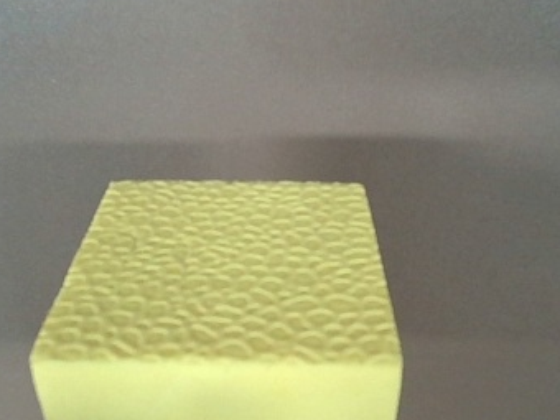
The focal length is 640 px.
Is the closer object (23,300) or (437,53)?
(437,53)

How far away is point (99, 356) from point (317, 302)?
38 millimetres

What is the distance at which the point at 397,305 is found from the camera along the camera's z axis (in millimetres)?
247

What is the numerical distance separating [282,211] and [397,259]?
4.39 inches

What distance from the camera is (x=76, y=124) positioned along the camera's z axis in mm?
228

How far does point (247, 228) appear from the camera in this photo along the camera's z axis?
13.3 centimetres

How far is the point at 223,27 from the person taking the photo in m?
0.21

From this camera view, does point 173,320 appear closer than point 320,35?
Yes

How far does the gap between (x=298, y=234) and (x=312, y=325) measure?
1.10 inches

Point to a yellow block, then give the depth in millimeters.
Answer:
(219,354), 101 millimeters

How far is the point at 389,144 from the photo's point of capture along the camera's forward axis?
0.23 meters

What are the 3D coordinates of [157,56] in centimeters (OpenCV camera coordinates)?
(-4.2, -5.2, 21.9)

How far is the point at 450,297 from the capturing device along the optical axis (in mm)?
245

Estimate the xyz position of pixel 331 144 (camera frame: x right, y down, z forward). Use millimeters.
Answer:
(18, -23, 226)

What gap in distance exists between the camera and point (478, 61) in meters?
0.21

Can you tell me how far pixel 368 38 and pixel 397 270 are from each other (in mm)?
86

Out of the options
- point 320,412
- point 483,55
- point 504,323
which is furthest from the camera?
point 504,323

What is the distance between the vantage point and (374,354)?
0.10 meters
